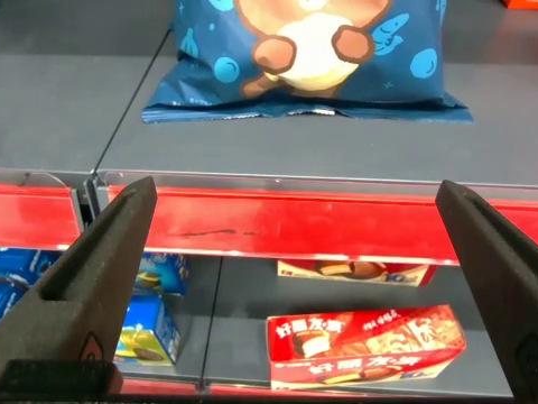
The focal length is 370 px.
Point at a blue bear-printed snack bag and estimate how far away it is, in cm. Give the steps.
Location: (280, 57)
Opposite edges: (178, 61), (441, 59)
Span in pixels = sqrt((441 - 178)^2 + (61 - 59)^2) = 263 px
True span: about 15.9 cm
Distance from the camera = focal length * true span / span in pixels = 370 * 15.9 / 263 = 22.4 cm
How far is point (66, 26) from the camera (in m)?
0.340
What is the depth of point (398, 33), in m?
0.199
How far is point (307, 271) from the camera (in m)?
0.579
